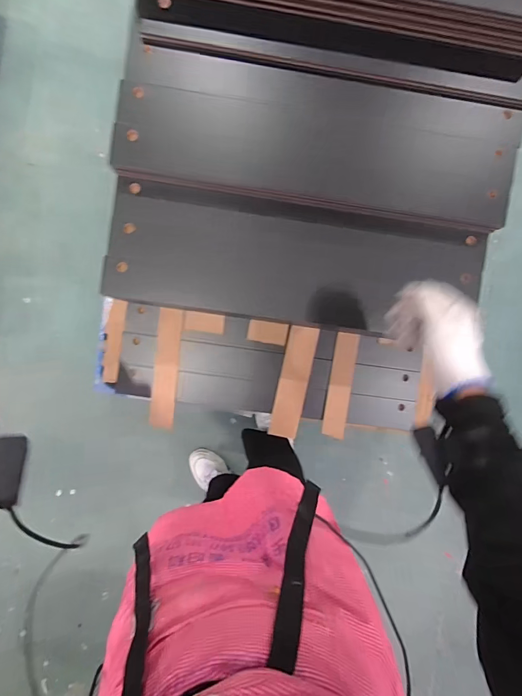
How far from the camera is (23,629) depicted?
1.226 m

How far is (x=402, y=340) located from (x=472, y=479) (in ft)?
0.613

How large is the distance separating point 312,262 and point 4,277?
106.0 cm

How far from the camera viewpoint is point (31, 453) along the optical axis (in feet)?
4.116

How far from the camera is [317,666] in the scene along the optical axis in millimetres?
375

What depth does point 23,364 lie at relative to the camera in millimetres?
1267

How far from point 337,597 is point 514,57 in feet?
2.660

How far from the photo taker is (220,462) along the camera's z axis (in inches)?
49.00

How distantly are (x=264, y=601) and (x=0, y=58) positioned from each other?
5.353ft

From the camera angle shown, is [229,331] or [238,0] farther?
[229,331]

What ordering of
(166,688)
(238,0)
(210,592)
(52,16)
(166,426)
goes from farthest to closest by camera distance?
(52,16)
(166,426)
(238,0)
(210,592)
(166,688)

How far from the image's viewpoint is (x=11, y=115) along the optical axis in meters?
1.205

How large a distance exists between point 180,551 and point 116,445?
2.626 feet

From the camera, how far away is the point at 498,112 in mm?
584

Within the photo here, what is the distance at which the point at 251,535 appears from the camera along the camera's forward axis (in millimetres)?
624

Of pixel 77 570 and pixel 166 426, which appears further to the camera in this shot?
pixel 77 570

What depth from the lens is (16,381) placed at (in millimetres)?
1262

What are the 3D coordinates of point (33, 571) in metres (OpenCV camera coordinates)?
(-0.761, 0.748, 1.274)

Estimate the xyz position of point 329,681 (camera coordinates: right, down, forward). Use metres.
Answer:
(0.066, 0.322, 0.368)

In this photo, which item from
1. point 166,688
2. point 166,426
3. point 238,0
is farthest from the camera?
point 166,426

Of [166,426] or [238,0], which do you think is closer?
[238,0]

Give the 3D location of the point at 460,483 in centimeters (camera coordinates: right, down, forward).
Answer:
(21.0, 14.3, 40.2)

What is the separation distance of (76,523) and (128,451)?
0.901 feet
